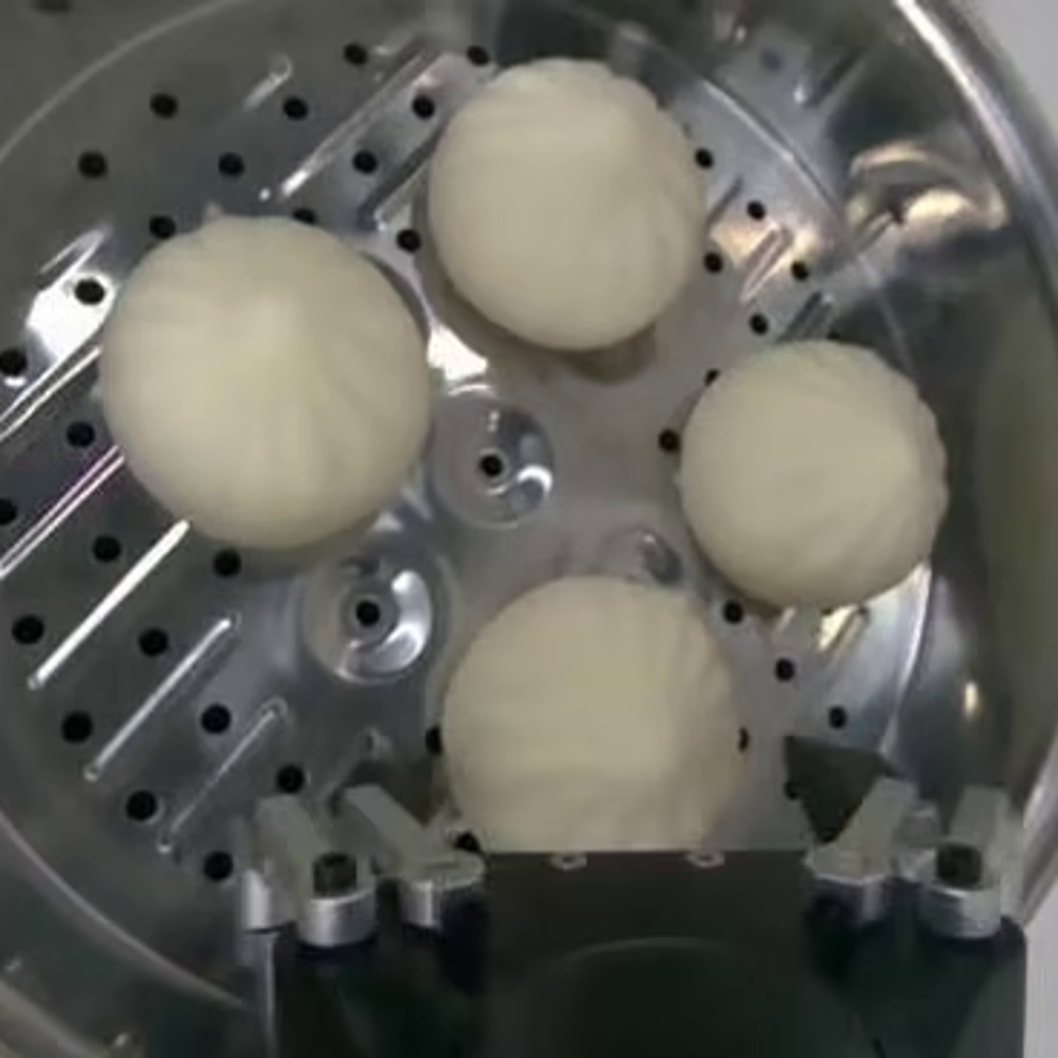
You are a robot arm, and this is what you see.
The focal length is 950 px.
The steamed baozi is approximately 7 cm in width.
